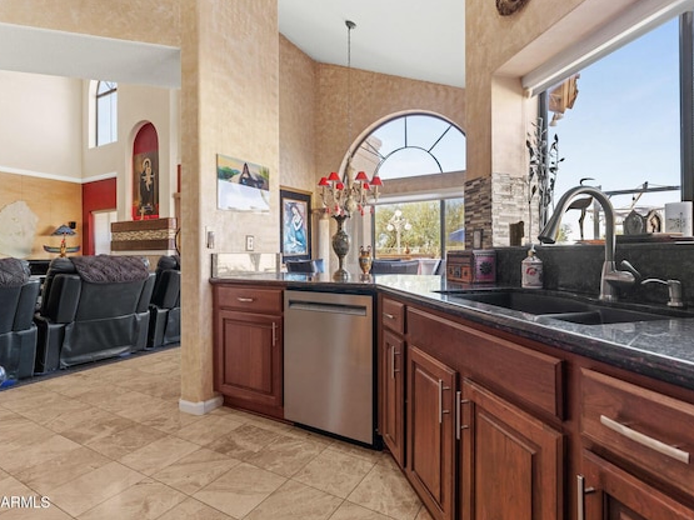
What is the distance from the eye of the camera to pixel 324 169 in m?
8.42

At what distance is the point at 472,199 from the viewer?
8.49ft

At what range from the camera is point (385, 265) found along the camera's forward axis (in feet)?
21.6

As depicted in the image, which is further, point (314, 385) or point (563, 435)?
point (314, 385)

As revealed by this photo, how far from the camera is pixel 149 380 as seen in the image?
3.33 meters

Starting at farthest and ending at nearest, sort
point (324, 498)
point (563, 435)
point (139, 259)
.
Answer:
point (139, 259) → point (324, 498) → point (563, 435)

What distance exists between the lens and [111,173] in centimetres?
1005

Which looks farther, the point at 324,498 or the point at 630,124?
the point at 630,124

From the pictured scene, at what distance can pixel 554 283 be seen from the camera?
1.71 metres

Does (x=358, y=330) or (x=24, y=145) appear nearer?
(x=358, y=330)

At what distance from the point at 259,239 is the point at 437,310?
6.70 ft

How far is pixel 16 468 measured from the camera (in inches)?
78.1

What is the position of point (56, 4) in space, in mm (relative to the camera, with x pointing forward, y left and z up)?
(2737, 1993, 1762)

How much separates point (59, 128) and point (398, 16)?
32.6ft

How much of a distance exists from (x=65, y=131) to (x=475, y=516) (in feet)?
42.9

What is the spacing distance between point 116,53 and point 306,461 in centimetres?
322

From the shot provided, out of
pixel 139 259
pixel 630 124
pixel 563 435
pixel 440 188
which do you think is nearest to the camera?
pixel 563 435

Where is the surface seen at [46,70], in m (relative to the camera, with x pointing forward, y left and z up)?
(3.43, 2.58, 1.64)

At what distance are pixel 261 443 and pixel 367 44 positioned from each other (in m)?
6.36

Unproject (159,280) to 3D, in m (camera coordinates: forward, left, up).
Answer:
(4.33, 2.06, -0.23)

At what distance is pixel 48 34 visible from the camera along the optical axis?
277 cm

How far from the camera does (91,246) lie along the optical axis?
10.9 metres

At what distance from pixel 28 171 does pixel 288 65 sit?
24.3ft
